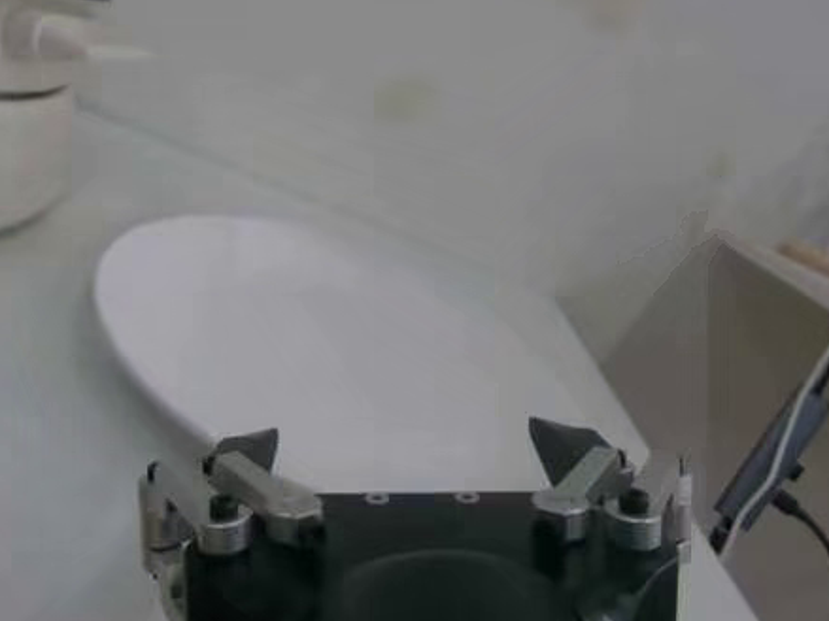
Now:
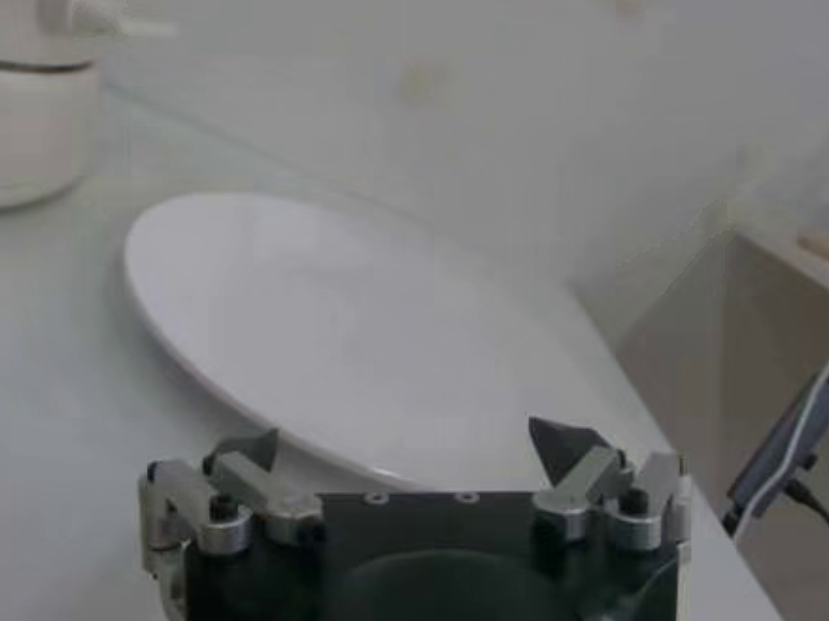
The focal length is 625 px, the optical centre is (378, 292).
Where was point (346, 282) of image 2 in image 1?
[326, 302]
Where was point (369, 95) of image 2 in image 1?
[349, 112]
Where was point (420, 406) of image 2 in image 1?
[398, 428]
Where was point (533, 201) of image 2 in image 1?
[516, 214]
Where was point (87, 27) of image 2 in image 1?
[55, 53]
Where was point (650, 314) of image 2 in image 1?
[636, 325]
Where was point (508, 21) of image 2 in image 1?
[486, 37]
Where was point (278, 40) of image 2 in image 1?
[257, 59]
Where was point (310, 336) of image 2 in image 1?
[287, 360]
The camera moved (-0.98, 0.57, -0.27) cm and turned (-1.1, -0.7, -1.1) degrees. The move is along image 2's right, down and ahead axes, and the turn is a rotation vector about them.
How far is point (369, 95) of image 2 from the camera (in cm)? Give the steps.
Same point in image 1: (349, 112)
Lens distortion: small
With the camera's turn undone = (349, 112) rotated by (1.1, 0.7, 1.1) degrees = (360, 99)
Disparity in x = 360 − 369 = -9 px, too small to triangulate
Depth ≈ 68.1 cm
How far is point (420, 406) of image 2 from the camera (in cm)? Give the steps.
Same point in image 1: (398, 428)
Lens distortion: small
With the camera's turn undone = (398, 428) rotated by (1.1, 0.7, 1.1) degrees = (403, 416)
Disparity in x = 403 − 420 = -17 px
Pixels from centre = 403 − 378 = 25 px
Depth = (focal length × move right − pixels from centre × move ahead) ÷ disparity = (625 × (-0.98) − 25 × (-0.27)) ÷ (-17) = (-612.5 − (-6.75)) ÷ (-17) = -605.75 ÷ (-17) = 35.6 cm
